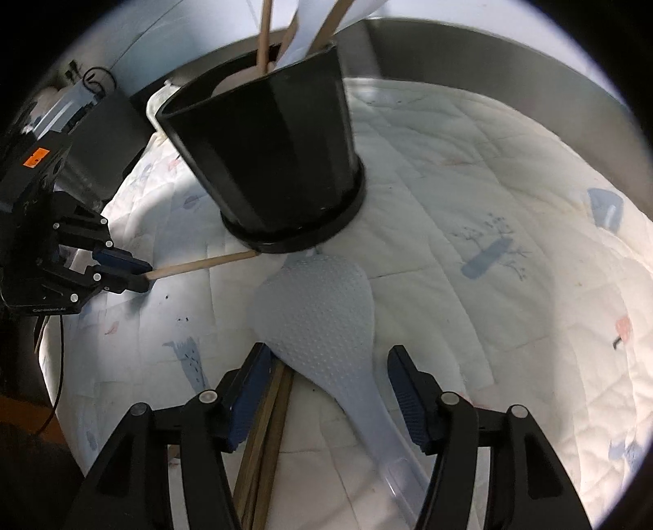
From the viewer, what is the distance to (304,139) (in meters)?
0.10

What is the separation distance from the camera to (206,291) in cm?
16.3

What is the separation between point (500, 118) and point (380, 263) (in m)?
0.16

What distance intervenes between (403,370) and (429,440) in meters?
0.04

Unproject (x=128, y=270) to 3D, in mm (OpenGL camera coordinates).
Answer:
(-173, 10, -168)

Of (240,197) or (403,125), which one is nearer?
(240,197)

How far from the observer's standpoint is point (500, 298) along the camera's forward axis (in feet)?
0.40

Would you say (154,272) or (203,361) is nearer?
(203,361)

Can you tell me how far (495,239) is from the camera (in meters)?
0.14

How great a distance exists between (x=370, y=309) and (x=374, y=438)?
0.07 metres

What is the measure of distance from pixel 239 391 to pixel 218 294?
9.5cm

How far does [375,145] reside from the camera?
19.2 centimetres

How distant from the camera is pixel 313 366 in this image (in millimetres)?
122

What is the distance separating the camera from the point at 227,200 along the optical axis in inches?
4.96

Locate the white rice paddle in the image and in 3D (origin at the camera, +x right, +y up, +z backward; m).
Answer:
(318, 301), at (-0.005, -0.011, -0.138)

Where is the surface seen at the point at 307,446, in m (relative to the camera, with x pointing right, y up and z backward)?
(-0.011, -0.086, -0.110)

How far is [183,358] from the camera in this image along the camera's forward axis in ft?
0.47

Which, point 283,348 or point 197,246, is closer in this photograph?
point 283,348
